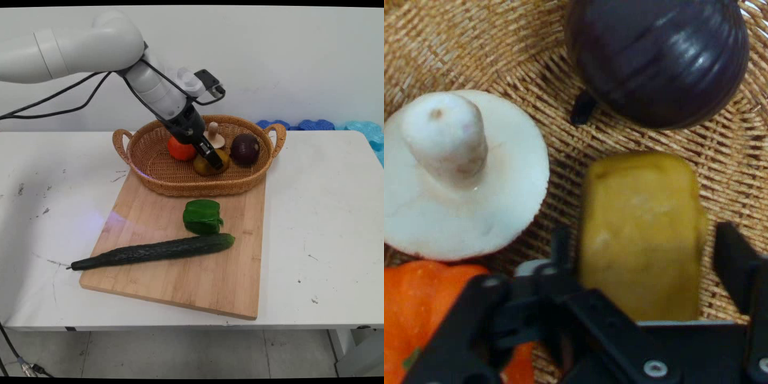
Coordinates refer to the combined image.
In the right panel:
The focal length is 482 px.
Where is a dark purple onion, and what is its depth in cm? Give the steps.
Position in the image: (660, 56)
Edges: (573, 64), (746, 64)
Apparent size = 746 − 573 = 173 px
Physical size ≈ 6.9 cm
Depth = focal length × physical size ÷ apparent size = 482 × 6.9 ÷ 173 = 19.2 cm
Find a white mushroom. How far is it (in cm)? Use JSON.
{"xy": [453, 177], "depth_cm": 18.0}
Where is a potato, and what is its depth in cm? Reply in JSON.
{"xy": [640, 228], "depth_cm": 18.2}
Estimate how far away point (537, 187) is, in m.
0.204
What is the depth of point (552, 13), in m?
0.246
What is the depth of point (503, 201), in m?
0.201
